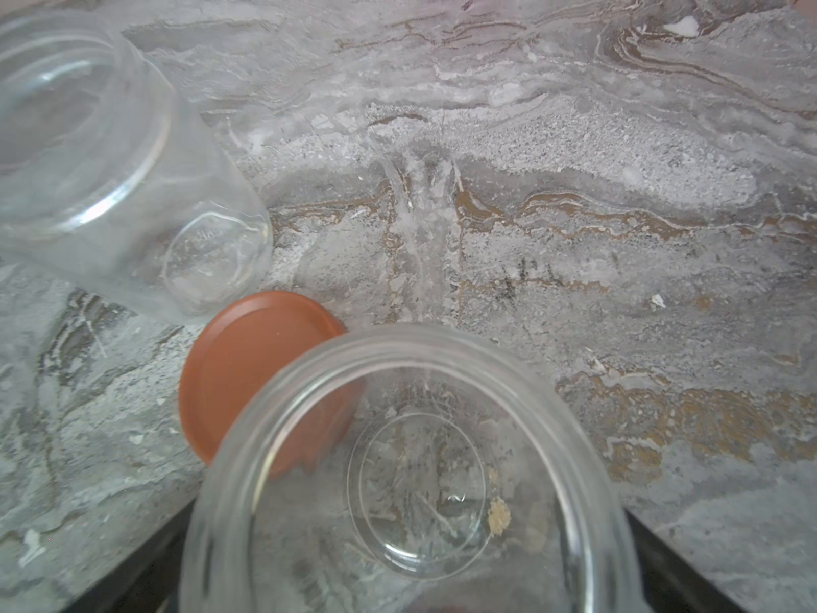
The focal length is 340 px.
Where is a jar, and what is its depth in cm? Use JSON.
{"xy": [456, 509], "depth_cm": 15.1}
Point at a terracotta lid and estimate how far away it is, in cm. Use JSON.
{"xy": [276, 324], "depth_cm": 17.2}
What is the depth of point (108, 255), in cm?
12.6
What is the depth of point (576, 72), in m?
0.23
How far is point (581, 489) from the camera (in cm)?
8.8
